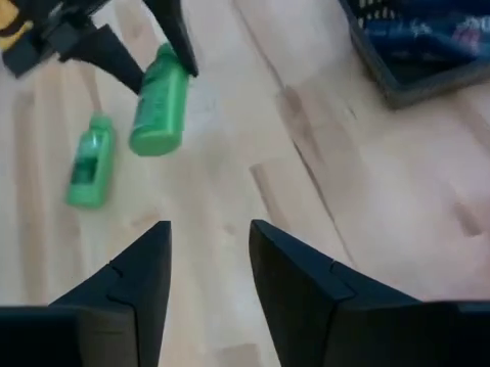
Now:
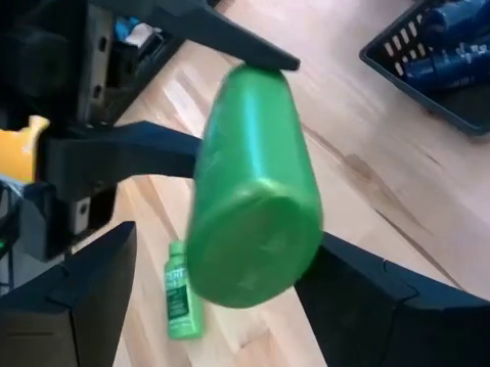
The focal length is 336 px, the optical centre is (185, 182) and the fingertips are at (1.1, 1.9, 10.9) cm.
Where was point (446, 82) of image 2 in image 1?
[390, 49]
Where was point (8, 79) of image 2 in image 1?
out of view
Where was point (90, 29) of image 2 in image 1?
out of view
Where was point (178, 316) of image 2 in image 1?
[81, 182]
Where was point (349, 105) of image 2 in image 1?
[305, 41]
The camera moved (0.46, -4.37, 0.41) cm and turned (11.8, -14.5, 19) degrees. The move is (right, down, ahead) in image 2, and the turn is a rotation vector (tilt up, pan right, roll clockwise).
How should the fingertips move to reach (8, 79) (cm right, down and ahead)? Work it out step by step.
In image 1: out of view, so can't triangulate
Estimated depth ≈ 12.4 cm
Right of the camera = (x − centre x) × depth / focal length = (8 − 185) × 12.4 / 336 = -6.5 cm
Down from the camera = (y − centre y) × depth / focal length = (79 − 182) × 12.4 / 336 = -3.8 cm
From the fingertips = (right, down, depth) − fingertips = (-6.5, -3.8, 12.4) − (1.1, 1.9, 10.9) = (-7.6, -5.7, 1.5) cm
Between the fingers? no
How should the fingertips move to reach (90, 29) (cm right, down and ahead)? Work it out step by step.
In image 1: out of view, so can't triangulate
Estimated depth ≈ 13.4 cm
Right of the camera = (x − centre x) × depth / focal length = (90 − 185) × 13.4 / 336 = -3.8 cm
Down from the camera = (y − centre y) × depth / focal length = (29 − 182) × 13.4 / 336 = -6.1 cm
From the fingertips = (right, down, depth) − fingertips = (-3.8, -6.1, 13.4) − (1.1, 1.9, 10.9) = (-4.9, -8.0, 2.5) cm
Between the fingers? no
